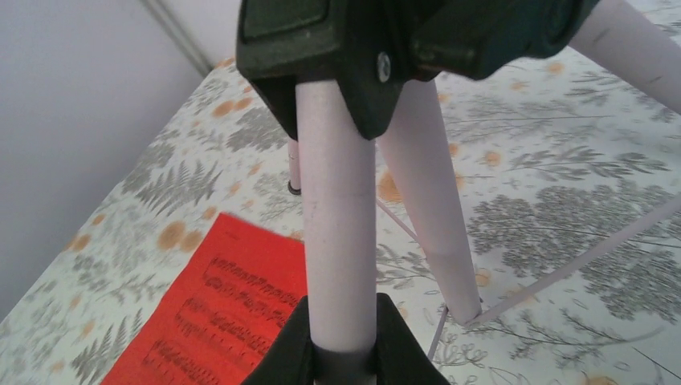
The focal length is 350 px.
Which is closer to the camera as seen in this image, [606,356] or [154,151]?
[606,356]

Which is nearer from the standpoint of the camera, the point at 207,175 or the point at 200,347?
the point at 200,347

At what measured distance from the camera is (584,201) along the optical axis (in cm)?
26.4

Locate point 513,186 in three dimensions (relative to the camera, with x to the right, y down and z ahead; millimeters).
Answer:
(146, -8, 293)

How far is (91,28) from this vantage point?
21.44 inches

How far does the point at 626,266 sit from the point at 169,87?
0.731m

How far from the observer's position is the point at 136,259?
42.5cm

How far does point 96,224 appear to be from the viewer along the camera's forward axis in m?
0.506

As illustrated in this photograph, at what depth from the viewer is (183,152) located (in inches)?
20.99

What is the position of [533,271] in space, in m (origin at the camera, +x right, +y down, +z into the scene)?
(0.139, 0.055, 0.248)

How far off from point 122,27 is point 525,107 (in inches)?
25.21

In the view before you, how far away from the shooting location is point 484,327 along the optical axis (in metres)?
0.239

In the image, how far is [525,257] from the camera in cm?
25.6

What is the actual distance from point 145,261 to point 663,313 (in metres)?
0.482

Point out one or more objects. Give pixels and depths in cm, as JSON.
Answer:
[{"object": "black hub", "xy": [361, 48], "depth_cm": 5.5}]

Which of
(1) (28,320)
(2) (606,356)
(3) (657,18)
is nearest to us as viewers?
(2) (606,356)

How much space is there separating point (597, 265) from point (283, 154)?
13.26 inches

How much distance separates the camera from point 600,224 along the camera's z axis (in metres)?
0.249
